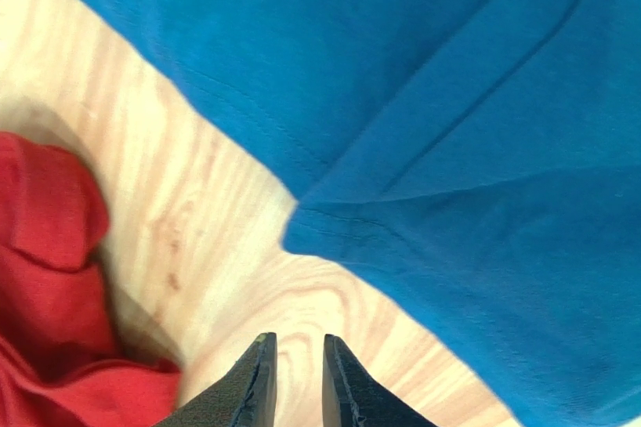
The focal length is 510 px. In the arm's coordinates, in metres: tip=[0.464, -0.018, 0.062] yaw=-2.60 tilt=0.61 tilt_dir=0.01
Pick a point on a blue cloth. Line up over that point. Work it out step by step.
Blue cloth: pixel (530, 150)
Going straight down, the gripper lands at: (365, 281)
Gap right in the picture ~ 0.042 m
Gap up in the picture ~ 0.055 m
Picture right, in the arm's axes = (cos(yaw), sin(yaw)) = (cos(-2.60), sin(-2.60)) = (-0.857, -0.516)
Picture up, in the arm's axes = (-sin(yaw), cos(yaw)) = (0.516, -0.857)
Move = gap right * picture right + gap up * picture up = 0.042 * (-0.857, -0.516) + 0.055 * (0.516, -0.857) = (-0.008, -0.069) m
Target = tip + move = (0.464, -0.018) + (-0.008, -0.069) = (0.456, -0.087) m
Distance to move = sqrt((-0.008)**2 + (-0.069)**2) = 0.069 m
Lined up before the move (within 0.02 m)? 0.069 >= 0.02, so no
